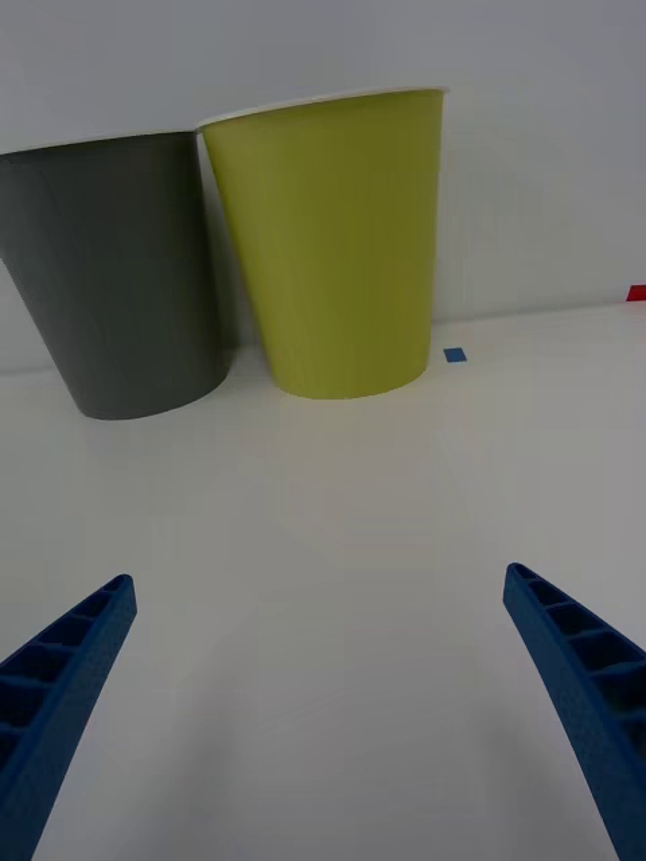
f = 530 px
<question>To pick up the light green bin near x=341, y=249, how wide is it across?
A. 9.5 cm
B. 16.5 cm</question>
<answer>B. 16.5 cm</answer>
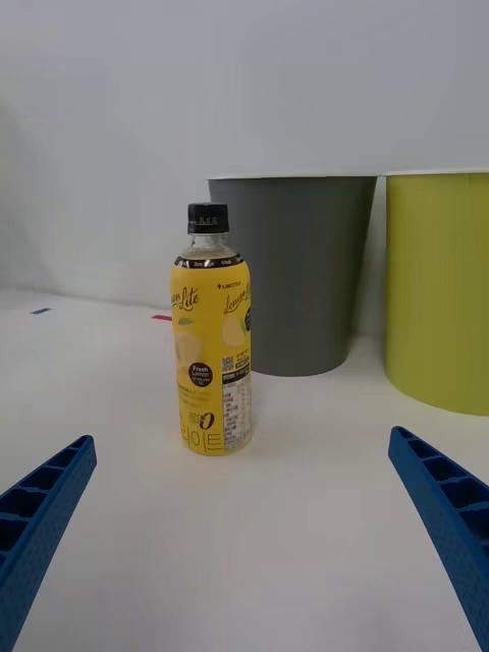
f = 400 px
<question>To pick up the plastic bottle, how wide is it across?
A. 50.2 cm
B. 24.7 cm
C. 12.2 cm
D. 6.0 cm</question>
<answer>D. 6.0 cm</answer>
